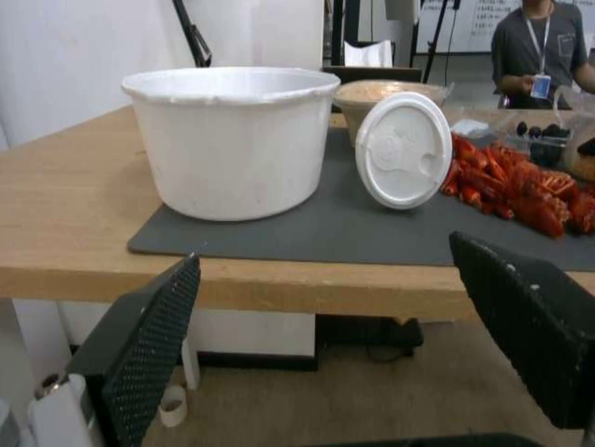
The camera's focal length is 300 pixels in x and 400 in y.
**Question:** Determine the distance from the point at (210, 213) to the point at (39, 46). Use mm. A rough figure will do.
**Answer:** Roughly 895 millimeters

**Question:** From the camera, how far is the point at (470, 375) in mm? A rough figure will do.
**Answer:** Roughly 1139 millimeters

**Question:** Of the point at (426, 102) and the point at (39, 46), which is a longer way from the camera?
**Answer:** The point at (39, 46)

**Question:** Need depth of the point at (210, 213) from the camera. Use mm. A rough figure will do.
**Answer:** Roughly 295 millimeters

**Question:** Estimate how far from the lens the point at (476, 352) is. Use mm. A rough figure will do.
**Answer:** Roughly 1223 millimeters

